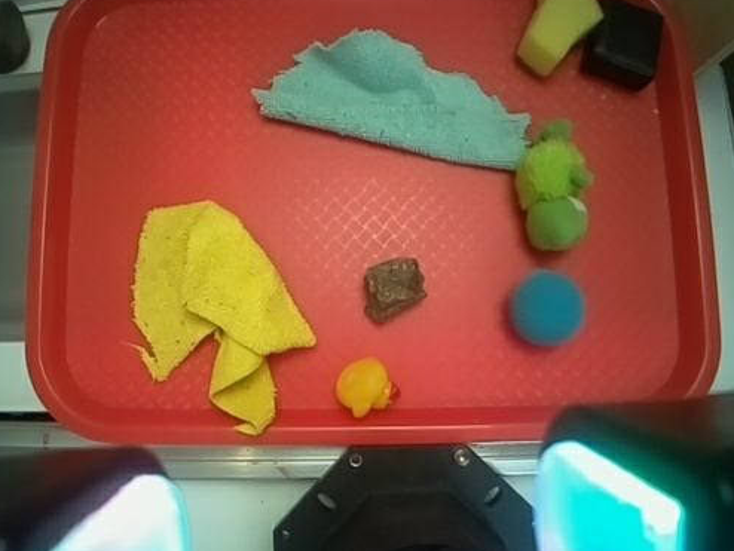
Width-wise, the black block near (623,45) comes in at 4.5 centimeters.
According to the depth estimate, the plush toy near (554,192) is 27.0 centimeters from the camera.
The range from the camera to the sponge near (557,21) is 28.8 centimeters.
